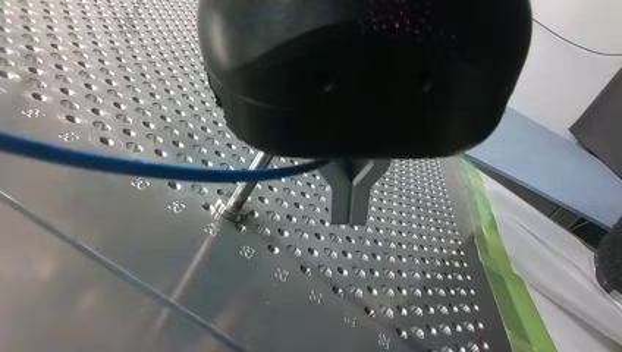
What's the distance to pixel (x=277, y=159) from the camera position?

The distance from the camera to pixel (x=277, y=159) is 32.6 centimeters.

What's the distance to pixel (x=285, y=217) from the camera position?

The distance from the camera to pixel (x=285, y=217) is 26.2 centimeters.

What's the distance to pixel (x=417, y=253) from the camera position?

The distance from the camera to pixel (x=417, y=253) is 32.8 centimeters.

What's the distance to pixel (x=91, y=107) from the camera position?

The distance from the camera to pixel (x=91, y=107) is 24.3 centimeters.

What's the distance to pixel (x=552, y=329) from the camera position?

The distance from the camera to pixel (x=552, y=329) is 35.7 centimeters.

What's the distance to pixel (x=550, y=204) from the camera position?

The distance from the camera to pixel (x=550, y=204) is 86.6 centimeters.

